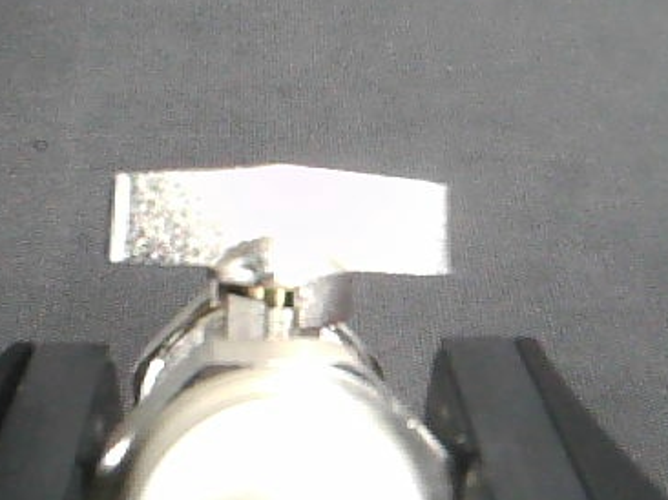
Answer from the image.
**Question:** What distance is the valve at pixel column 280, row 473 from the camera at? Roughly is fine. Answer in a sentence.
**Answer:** Its depth is about 4 inches.

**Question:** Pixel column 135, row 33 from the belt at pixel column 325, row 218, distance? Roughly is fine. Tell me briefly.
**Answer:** Roughly 17 inches.

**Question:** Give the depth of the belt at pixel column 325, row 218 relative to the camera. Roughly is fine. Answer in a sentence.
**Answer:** Its depth is about 6 inches.

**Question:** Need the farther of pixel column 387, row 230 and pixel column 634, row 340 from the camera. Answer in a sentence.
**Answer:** It's pixel column 634, row 340.

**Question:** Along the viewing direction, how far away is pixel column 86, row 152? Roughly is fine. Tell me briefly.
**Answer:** Somewhere near 19 inches.

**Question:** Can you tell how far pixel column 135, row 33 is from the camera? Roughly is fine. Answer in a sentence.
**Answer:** Pixel column 135, row 33 sits about 21 inches away.

